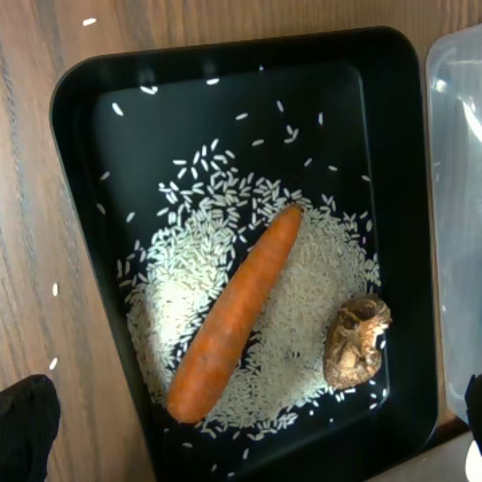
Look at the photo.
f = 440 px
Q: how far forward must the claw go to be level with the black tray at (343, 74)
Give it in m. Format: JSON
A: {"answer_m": 0.205}
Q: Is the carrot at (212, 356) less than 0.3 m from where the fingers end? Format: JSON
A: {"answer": true}
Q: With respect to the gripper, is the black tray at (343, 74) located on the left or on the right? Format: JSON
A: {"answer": "right"}
